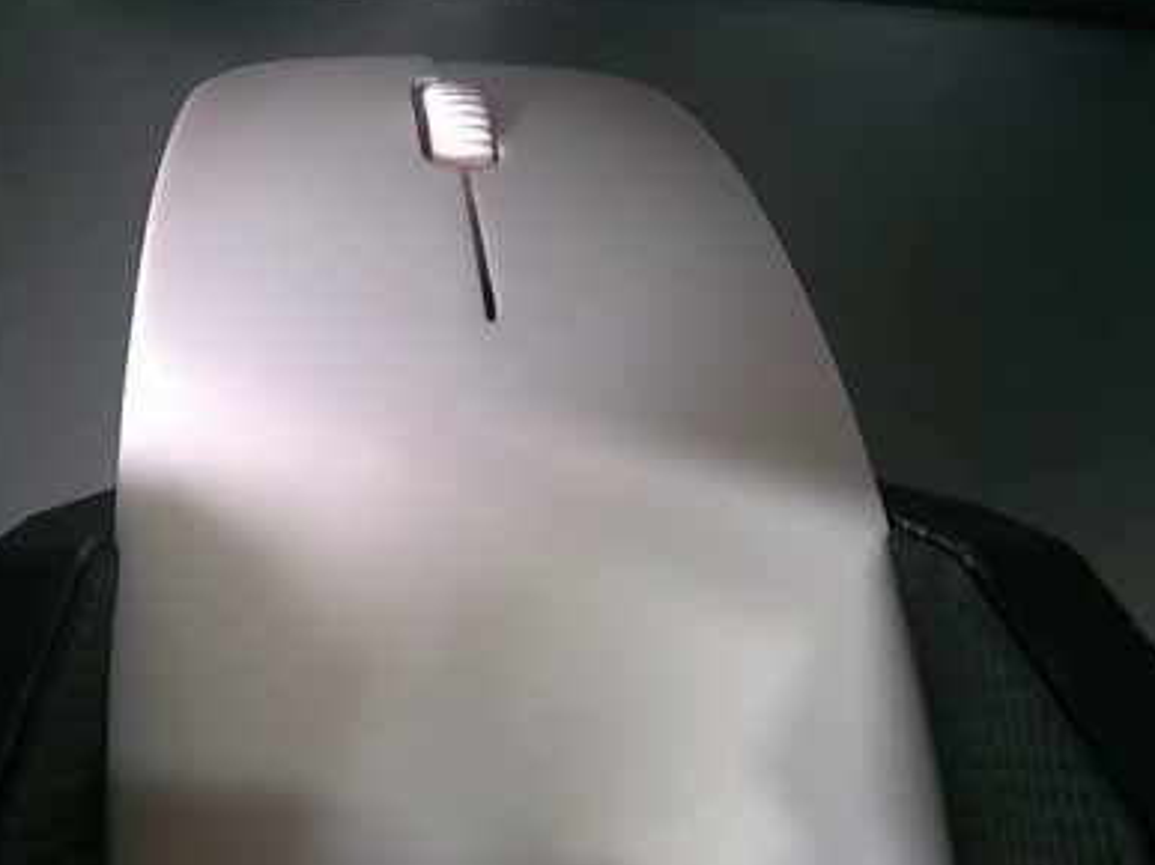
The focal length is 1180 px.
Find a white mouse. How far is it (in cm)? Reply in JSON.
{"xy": [481, 472], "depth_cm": 8.0}
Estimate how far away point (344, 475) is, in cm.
7.9
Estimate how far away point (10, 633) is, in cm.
7.1
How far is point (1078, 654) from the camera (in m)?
0.07
